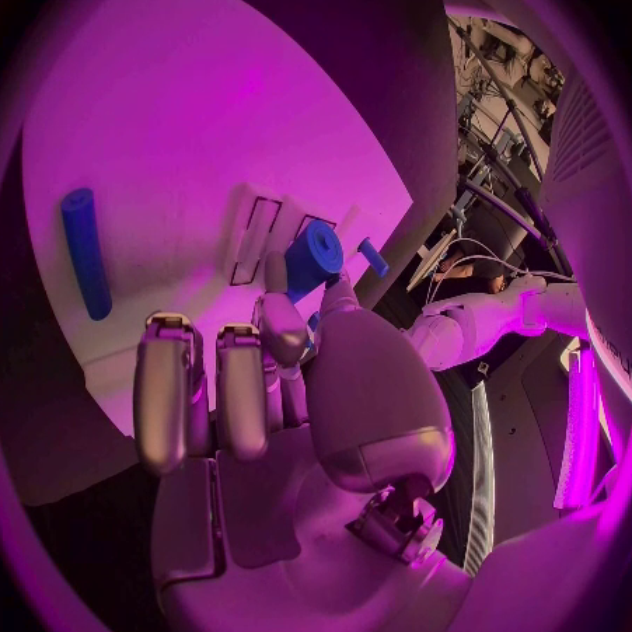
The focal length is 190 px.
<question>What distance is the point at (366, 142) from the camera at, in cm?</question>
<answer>12.1 cm</answer>
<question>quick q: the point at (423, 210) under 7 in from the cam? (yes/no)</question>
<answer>no</answer>
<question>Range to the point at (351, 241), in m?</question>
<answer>0.208 m</answer>
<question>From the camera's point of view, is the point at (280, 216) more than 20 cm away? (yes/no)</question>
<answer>no</answer>
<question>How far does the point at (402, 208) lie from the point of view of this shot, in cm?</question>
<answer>25.3 cm</answer>
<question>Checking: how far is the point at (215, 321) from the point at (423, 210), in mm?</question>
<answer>409 mm</answer>
